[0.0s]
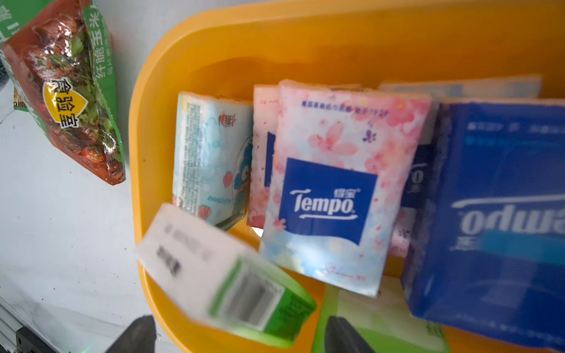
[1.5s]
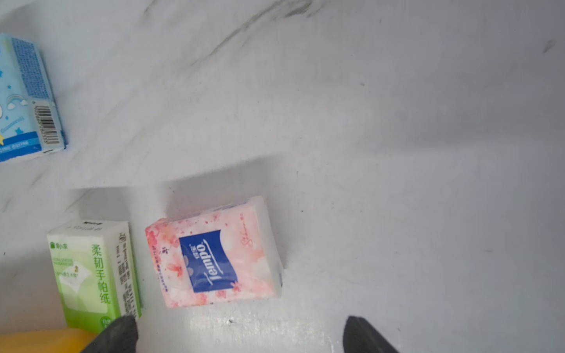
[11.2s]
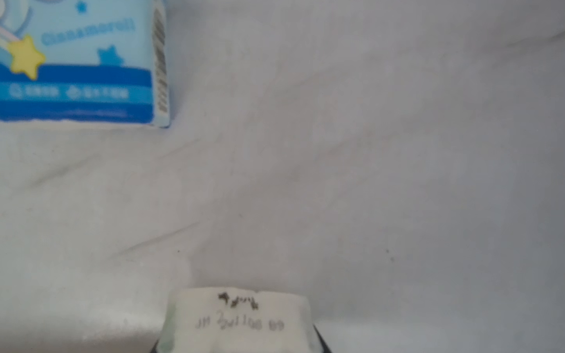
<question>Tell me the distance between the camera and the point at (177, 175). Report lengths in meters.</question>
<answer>From the lens, the point at (177, 175) is about 0.087 meters away.</answer>
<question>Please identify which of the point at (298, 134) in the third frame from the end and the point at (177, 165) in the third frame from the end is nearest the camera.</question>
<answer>Looking at the point at (298, 134) in the third frame from the end and the point at (177, 165) in the third frame from the end, what sits nearer the lens is the point at (298, 134) in the third frame from the end.</answer>
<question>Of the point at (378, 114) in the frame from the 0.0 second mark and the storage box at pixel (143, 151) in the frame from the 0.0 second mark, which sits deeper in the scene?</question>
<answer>For the point at (378, 114) in the frame from the 0.0 second mark versus the storage box at pixel (143, 151) in the frame from the 0.0 second mark, the deeper object is the storage box at pixel (143, 151) in the frame from the 0.0 second mark.</answer>
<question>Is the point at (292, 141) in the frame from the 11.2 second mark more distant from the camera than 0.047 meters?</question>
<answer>yes</answer>
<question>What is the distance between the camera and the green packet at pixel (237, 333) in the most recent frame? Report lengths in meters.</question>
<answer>Seen from the camera, the green packet at pixel (237, 333) in the most recent frame lies at a depth of 0.068 meters.</answer>
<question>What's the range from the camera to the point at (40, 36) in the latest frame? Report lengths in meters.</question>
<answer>The camera sees the point at (40, 36) in the latest frame at a depth of 0.055 meters.</answer>
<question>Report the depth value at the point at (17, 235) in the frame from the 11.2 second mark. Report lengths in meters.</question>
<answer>From where the picture was taken, the point at (17, 235) in the frame from the 11.2 second mark is about 0.079 meters away.</answer>
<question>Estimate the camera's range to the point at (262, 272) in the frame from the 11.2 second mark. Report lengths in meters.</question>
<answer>From where the picture was taken, the point at (262, 272) in the frame from the 11.2 second mark is about 0.096 meters away.</answer>
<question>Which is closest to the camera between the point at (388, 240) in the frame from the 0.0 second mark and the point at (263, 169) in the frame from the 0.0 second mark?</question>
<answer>From the camera's viewpoint, the closer of the point at (388, 240) in the frame from the 0.0 second mark and the point at (263, 169) in the frame from the 0.0 second mark is the point at (388, 240) in the frame from the 0.0 second mark.</answer>
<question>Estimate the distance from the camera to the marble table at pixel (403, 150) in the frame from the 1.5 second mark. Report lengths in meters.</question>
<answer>The distance from the camera to the marble table at pixel (403, 150) in the frame from the 1.5 second mark comes out to 0.150 meters.</answer>
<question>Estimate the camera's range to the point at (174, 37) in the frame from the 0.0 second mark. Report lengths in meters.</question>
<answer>The distance from the camera to the point at (174, 37) in the frame from the 0.0 second mark is 0.104 meters.</answer>
